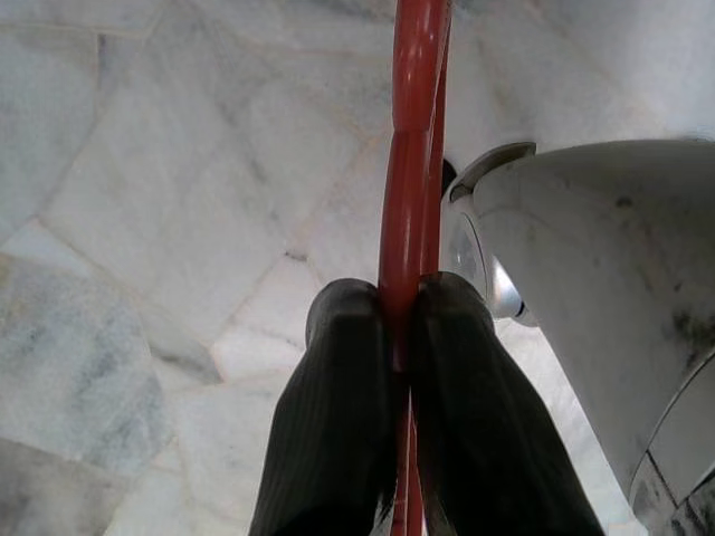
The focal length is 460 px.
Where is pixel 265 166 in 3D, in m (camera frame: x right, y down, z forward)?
(-0.133, -0.137, 0.619)

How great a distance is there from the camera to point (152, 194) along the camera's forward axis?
2.113 ft

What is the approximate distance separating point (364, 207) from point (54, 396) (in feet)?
1.98

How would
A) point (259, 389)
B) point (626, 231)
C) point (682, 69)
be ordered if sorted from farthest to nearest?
point (259, 389), point (682, 69), point (626, 231)

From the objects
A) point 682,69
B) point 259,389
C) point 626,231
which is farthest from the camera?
point 259,389

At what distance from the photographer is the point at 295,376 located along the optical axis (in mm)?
70

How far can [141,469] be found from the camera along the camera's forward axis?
75.5cm

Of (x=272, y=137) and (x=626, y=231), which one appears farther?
(x=272, y=137)

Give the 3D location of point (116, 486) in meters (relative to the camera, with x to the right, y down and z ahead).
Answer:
(-0.422, 0.379, 0.770)

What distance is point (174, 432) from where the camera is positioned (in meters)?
0.73

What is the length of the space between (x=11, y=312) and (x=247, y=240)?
409 mm

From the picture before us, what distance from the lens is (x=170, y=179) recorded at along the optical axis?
0.64 m

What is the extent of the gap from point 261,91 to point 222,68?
60mm

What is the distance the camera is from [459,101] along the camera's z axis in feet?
1.90

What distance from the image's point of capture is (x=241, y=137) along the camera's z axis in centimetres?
61.4

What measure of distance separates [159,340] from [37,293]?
205 millimetres

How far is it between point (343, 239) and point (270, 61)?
25.2 centimetres

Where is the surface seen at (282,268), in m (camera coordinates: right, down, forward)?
(-0.115, 0.003, 0.650)

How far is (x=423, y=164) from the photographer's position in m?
0.09

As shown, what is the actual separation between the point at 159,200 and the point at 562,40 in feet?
1.89

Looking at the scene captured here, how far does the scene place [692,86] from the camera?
554 millimetres

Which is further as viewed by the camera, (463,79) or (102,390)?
(102,390)

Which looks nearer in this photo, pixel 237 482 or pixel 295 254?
pixel 295 254
